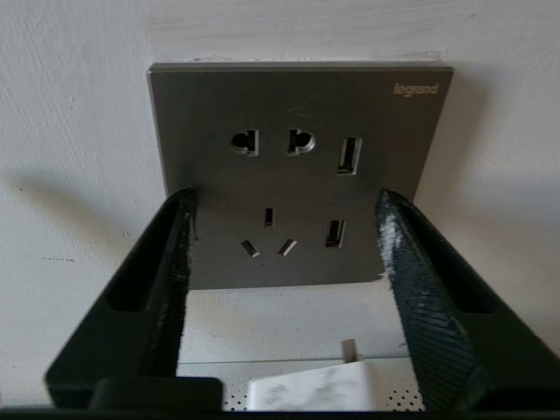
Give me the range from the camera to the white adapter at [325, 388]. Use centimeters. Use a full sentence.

The white adapter at [325, 388] sits 19.8 cm from the camera.

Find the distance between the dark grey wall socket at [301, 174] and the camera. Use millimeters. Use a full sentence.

Along the camera's viewing axis, the dark grey wall socket at [301, 174] is 116 mm out.

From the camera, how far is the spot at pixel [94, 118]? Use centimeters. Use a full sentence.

Seen from the camera, the spot at pixel [94, 118] lies at a depth of 11.4 cm.

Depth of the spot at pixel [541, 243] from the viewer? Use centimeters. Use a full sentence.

In camera coordinates, the spot at pixel [541, 243] has a depth of 16.1 cm.

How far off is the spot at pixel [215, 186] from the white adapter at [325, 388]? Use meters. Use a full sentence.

As the crow flies, the white adapter at [325, 388] to the spot at pixel [215, 186] is 0.137 m.

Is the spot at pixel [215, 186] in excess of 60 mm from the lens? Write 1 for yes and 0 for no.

1

